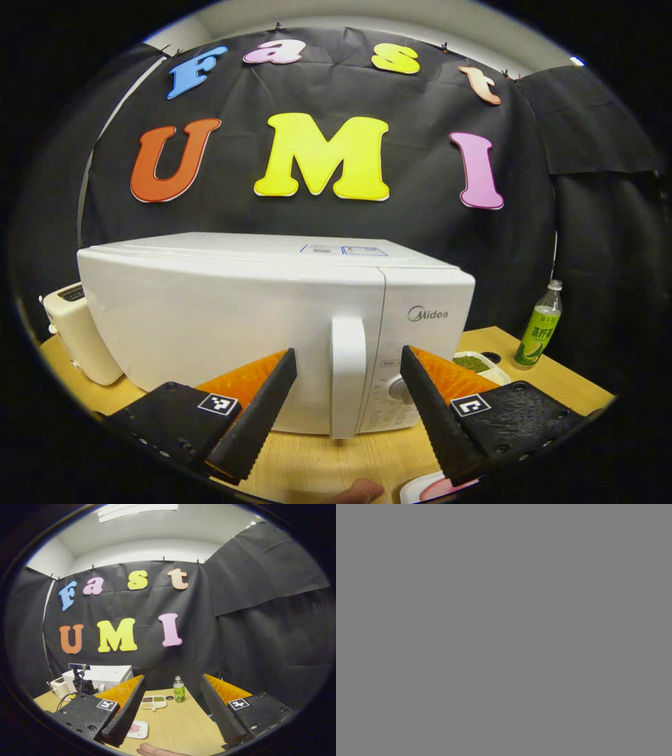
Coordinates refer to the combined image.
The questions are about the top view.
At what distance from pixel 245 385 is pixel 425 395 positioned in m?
0.092

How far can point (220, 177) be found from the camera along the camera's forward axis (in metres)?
0.491

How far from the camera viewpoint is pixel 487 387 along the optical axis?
0.071m

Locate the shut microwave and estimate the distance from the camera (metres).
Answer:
(244, 315), 0.128 metres

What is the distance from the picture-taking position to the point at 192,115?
0.447m

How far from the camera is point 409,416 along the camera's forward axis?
149mm

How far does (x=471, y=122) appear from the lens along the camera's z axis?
54.1 centimetres

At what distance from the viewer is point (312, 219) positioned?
0.530 metres

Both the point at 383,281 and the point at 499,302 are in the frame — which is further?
the point at 499,302

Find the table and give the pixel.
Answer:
(328,465)

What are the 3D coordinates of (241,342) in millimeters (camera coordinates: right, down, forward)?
(-65, 69, 132)

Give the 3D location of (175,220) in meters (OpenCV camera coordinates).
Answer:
(-0.430, -0.095, 0.480)

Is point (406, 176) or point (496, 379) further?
point (406, 176)

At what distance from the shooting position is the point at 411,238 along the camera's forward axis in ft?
1.780

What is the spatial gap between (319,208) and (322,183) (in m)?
0.071

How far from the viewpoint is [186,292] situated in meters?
0.126

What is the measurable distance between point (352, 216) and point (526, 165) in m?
0.681

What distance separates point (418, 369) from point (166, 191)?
0.683 meters

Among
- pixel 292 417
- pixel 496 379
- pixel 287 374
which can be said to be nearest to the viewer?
pixel 287 374
